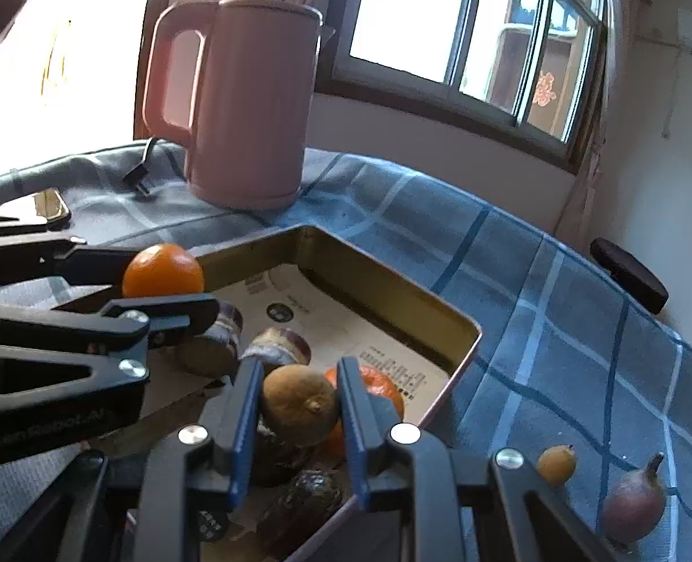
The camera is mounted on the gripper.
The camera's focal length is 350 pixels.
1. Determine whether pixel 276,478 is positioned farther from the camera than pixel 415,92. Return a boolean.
False
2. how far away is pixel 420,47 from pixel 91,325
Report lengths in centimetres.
147.5 cm.
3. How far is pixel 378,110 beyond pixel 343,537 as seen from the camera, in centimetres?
101.9 cm.
